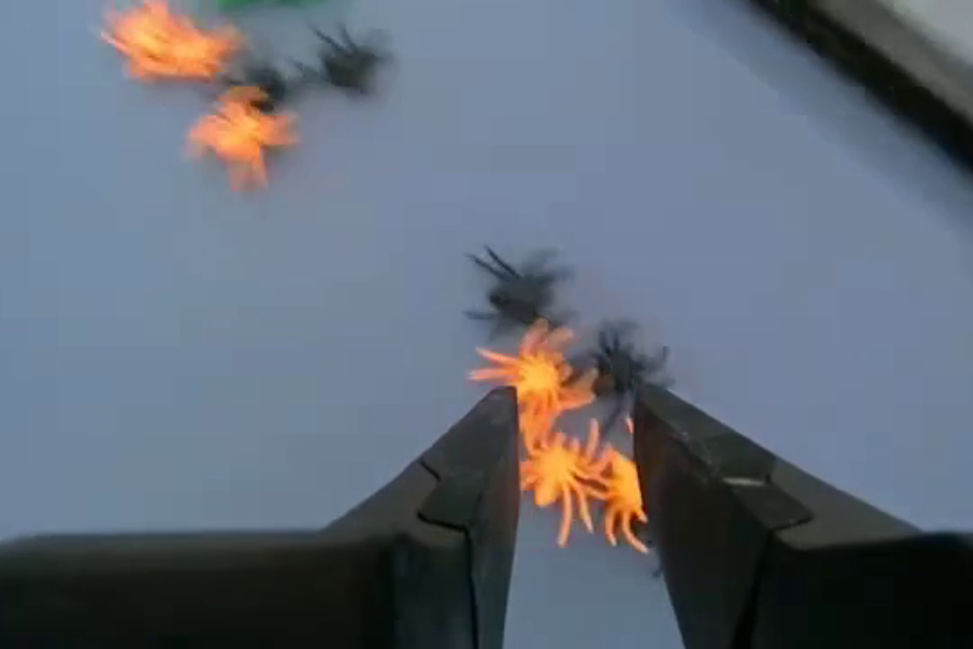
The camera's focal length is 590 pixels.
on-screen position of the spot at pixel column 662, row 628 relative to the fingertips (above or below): below
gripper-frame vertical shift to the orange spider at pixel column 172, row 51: up by 7 centimetres
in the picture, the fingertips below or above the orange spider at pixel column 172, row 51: below
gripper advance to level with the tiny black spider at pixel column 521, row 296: 8 centimetres
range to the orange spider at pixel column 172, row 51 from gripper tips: 20 centimetres
